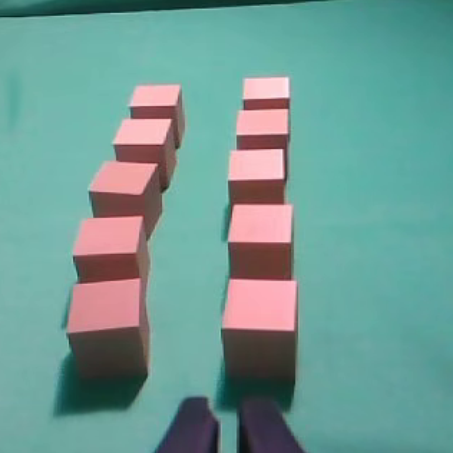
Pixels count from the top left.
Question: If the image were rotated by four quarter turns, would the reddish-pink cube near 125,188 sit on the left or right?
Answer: left

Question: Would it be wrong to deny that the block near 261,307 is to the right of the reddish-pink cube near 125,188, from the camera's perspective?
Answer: yes

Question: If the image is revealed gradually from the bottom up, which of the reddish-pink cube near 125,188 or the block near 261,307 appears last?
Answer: the reddish-pink cube

